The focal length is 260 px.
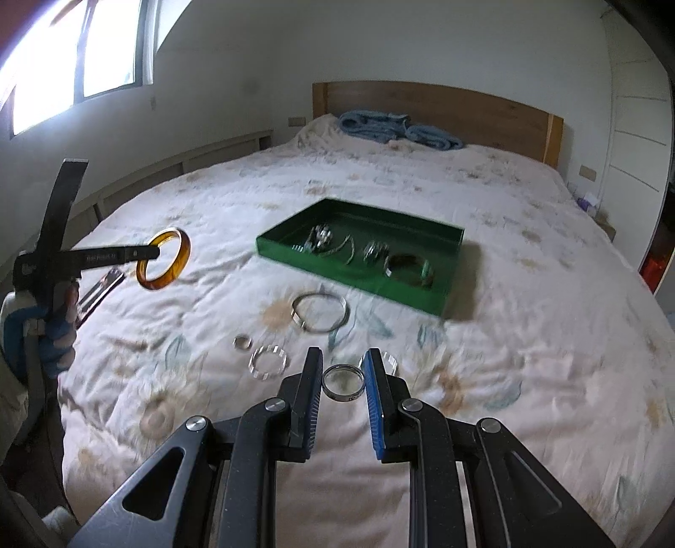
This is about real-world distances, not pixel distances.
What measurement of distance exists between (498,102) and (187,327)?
1.975 meters

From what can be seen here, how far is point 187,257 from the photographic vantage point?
0.229 metres

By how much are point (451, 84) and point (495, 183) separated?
3.357 feet

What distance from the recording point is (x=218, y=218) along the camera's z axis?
0.548 meters

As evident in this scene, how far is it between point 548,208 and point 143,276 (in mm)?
1119

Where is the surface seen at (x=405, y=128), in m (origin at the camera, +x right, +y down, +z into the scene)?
(0.363, -0.928, 1.292)

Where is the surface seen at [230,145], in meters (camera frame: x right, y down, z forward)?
(-0.856, -1.078, 1.638)

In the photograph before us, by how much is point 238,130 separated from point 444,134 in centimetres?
149.4

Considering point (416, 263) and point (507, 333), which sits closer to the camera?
point (507, 333)

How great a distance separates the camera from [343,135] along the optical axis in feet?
4.581

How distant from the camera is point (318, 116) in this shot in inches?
67.21

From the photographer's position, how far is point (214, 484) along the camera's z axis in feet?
0.162

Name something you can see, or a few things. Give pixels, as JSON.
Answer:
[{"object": "thin silver ring", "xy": [343, 382]}]

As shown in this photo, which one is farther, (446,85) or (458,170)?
(446,85)

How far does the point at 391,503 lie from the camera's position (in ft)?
0.482

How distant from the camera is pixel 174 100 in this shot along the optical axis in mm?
1033

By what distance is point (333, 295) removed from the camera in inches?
13.35
